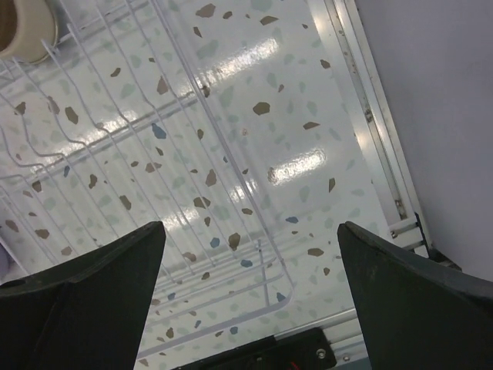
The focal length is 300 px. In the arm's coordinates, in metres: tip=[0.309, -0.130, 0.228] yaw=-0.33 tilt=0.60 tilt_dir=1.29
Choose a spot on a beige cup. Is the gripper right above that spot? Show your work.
Beige cup: pixel (28, 22)
Spot straight below the gripper: (258, 154)
Error right in the picture ~ -0.203 m
Error up in the picture ~ 0.128 m
Picture right, in the arm's axes = (cos(yaw), sin(yaw)) = (cos(-0.33), sin(-0.33)) = (0.946, -0.324)
Picture up, in the arm's axes = (-sin(yaw), cos(yaw)) = (0.324, 0.946)
Move = error right * picture right + error up * picture up = -0.203 * (0.946, -0.324) + 0.128 * (0.324, 0.946) = (-0.151, 0.187) m
New position = tip + move = (0.309, -0.130) + (-0.151, 0.187) = (0.158, 0.057) m
Distance to move = sqrt((-0.151)**2 + 0.187**2) = 0.240 m
Lined up (within 0.02 m)? 0.240 >= 0.02, so no
